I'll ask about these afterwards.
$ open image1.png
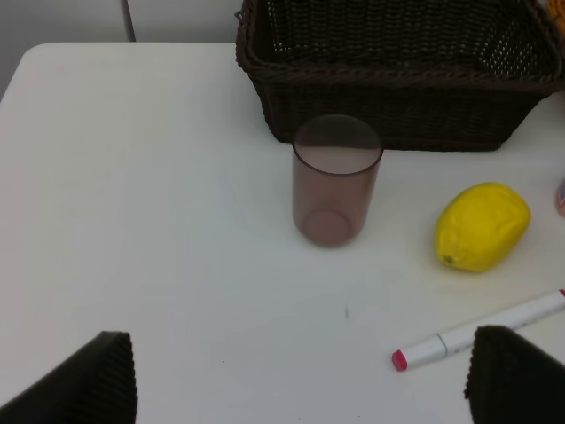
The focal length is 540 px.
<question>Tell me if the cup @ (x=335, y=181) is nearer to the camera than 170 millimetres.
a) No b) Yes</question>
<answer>a</answer>
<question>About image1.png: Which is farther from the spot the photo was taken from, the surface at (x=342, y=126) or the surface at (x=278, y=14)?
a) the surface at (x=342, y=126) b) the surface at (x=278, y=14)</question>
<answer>b</answer>
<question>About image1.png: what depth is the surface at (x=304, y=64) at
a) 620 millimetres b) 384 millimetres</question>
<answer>a</answer>
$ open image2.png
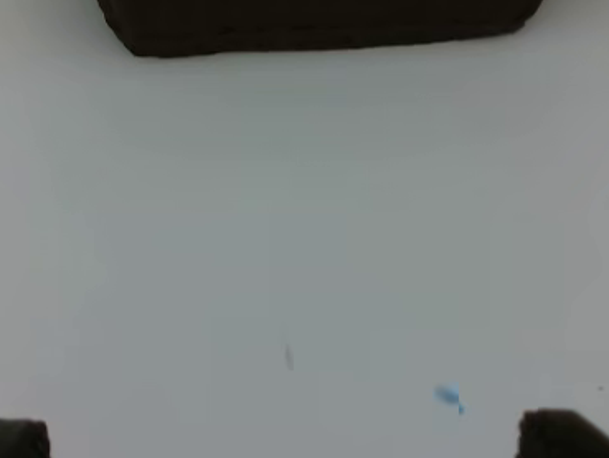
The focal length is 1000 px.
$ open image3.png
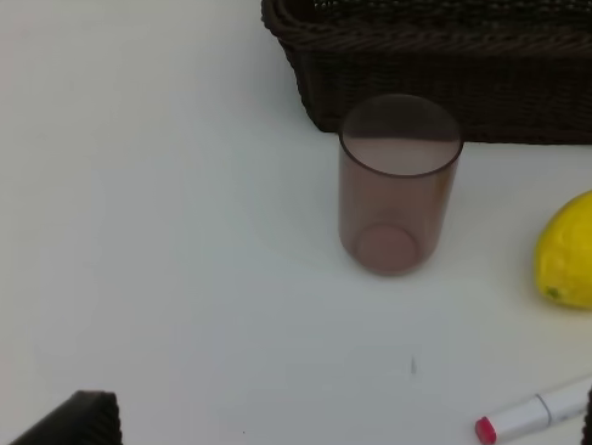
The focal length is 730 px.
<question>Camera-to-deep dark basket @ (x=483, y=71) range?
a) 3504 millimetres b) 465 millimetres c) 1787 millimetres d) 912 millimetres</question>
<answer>b</answer>
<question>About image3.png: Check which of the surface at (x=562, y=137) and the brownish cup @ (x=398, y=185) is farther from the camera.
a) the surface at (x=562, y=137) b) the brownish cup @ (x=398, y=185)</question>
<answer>a</answer>
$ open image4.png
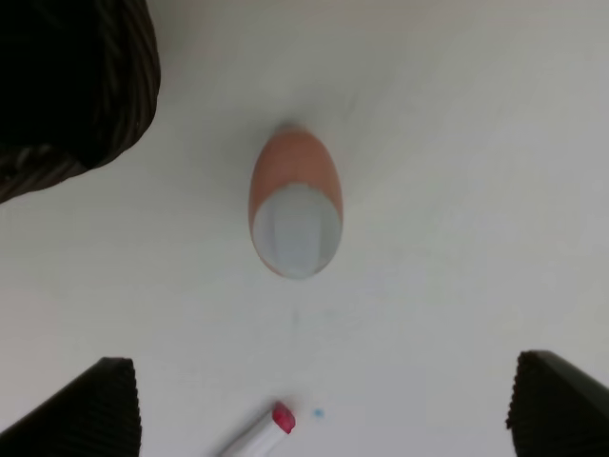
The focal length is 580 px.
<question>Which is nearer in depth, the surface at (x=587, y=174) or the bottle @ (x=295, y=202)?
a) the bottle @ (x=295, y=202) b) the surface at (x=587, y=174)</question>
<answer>a</answer>
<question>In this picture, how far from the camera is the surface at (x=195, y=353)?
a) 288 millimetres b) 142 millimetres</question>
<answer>a</answer>
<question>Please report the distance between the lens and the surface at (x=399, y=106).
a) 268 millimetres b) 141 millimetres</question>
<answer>a</answer>
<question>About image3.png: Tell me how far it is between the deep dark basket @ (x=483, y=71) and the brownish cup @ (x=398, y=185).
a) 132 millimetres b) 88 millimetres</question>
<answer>a</answer>
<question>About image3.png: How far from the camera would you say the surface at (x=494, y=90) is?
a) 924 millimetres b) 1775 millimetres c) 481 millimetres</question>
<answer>c</answer>
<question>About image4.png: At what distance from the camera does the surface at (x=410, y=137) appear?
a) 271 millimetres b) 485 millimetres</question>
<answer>a</answer>
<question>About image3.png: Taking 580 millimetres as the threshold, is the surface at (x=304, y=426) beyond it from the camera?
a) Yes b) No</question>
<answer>b</answer>
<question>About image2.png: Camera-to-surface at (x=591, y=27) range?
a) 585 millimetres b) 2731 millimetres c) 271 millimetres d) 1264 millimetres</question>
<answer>a</answer>
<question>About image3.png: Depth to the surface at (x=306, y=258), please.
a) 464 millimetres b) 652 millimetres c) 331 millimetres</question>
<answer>a</answer>
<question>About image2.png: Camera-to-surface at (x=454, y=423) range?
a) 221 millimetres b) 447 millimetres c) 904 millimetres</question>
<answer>b</answer>
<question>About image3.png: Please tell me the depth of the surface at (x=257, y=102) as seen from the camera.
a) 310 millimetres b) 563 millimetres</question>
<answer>b</answer>
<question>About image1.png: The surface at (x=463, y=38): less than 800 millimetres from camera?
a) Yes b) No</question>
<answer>a</answer>
